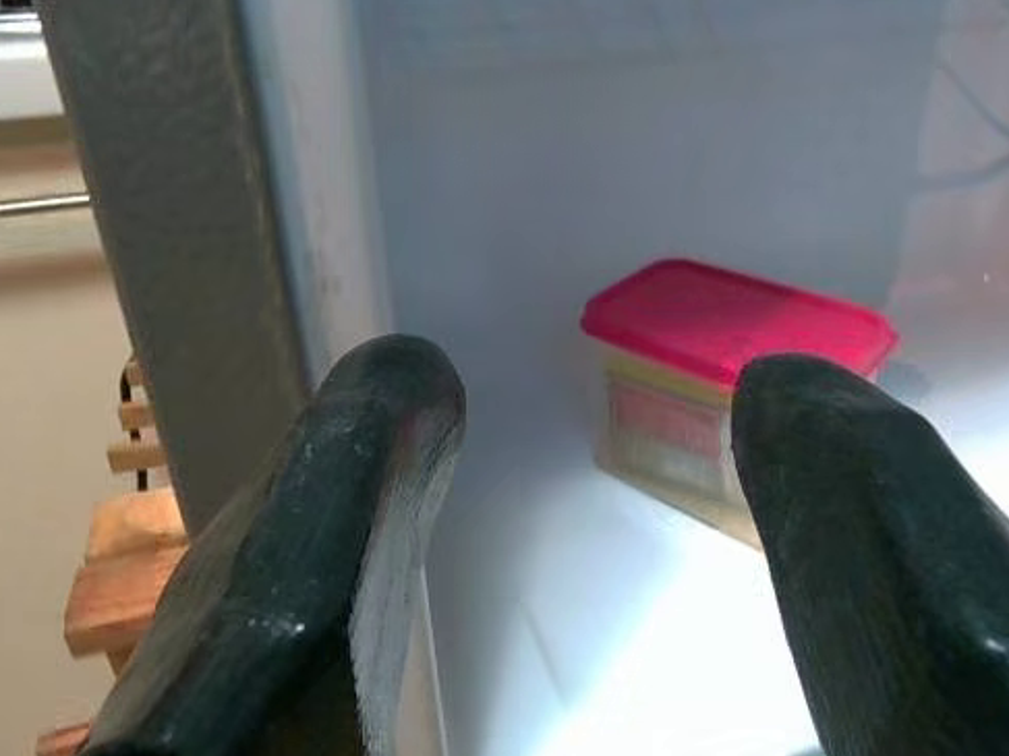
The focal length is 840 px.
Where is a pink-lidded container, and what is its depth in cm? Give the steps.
Position in the image: (678, 328)
Edges: (652, 494), (764, 279)
Size in pixels = sqrt((764 - 652)^2 + (494 - 279)^2) = 242 px
Actual size ≈ 9.0 cm
Distance from the camera = focal length * actual size / size in pixels = 840 * 9.0 / 242 = 31.2 cm
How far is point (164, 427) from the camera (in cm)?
13.3
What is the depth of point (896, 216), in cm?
42.0
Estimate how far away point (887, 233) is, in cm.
42.2
